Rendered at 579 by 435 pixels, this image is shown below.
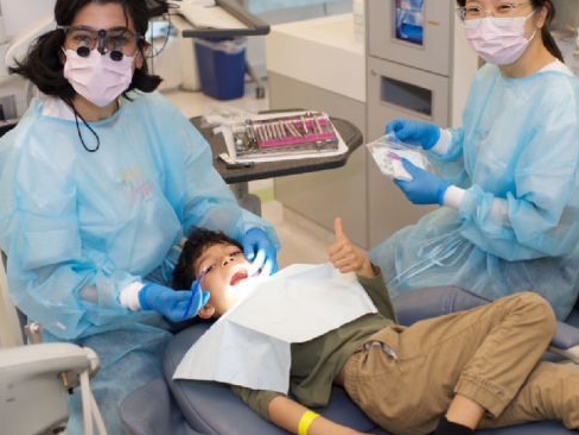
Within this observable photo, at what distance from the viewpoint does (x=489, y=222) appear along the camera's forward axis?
6.86 ft

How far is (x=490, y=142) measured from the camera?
7.21 ft

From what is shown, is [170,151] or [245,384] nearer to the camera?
[245,384]

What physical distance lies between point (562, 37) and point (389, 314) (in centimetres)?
133

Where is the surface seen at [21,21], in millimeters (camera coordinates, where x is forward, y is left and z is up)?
(2814, 838, 613)

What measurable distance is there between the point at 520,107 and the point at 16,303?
1.26 meters

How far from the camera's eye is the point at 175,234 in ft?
7.13

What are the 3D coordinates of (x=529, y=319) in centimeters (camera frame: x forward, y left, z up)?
(172, -47, -20)

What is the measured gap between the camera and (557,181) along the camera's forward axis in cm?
201

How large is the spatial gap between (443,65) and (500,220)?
105 cm

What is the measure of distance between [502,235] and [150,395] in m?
0.89

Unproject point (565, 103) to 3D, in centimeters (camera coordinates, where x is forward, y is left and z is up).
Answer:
(205, -65, 27)

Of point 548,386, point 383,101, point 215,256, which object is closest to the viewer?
point 548,386

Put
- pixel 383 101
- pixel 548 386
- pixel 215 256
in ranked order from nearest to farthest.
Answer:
1. pixel 548 386
2. pixel 215 256
3. pixel 383 101

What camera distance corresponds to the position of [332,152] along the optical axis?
102 inches

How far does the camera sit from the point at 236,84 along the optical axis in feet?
18.4

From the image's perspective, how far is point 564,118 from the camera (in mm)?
2032

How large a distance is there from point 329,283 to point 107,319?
0.50 m

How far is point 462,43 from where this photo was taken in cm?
291

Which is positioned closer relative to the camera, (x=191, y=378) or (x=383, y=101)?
(x=191, y=378)

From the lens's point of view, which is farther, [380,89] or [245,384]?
[380,89]

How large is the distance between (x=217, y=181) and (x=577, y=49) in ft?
4.15

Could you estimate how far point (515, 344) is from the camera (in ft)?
5.59
